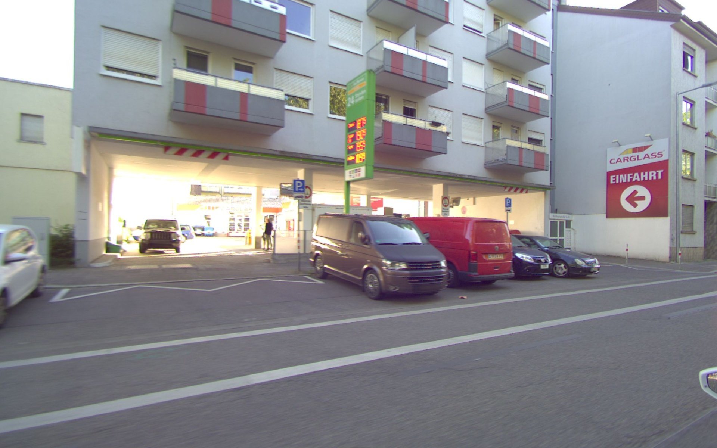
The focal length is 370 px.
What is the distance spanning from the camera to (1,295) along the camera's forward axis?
5619 mm

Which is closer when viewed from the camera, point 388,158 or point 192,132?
point 192,132

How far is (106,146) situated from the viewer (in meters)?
12.2

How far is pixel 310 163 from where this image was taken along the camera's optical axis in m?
15.1

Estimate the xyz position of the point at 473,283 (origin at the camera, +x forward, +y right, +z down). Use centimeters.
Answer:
(1034, 316, 154)

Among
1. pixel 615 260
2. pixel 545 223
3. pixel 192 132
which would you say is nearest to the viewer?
pixel 192 132

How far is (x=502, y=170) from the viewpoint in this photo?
67.3ft

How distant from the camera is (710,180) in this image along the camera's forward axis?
2312 centimetres

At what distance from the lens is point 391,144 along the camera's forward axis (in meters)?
15.5

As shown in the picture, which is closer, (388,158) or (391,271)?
(391,271)

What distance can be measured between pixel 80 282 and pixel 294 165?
860cm

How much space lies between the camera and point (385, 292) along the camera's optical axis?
8908mm

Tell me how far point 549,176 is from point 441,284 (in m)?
20.3

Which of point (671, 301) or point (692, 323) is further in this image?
point (671, 301)

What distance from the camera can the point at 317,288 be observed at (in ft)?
29.2

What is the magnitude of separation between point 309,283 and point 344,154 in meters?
7.30

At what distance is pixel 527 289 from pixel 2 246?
10877mm

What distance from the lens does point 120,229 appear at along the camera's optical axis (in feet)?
60.3

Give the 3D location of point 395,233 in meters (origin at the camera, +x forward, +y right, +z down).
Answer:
(10.31, 0.95, 0.18)

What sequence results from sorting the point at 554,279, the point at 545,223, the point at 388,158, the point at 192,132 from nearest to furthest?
the point at 554,279 < the point at 192,132 < the point at 388,158 < the point at 545,223

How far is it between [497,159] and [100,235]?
18.0 metres

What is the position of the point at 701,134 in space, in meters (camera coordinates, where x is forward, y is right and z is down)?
(22.00, 20.34, -5.29)

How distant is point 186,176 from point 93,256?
8017 millimetres
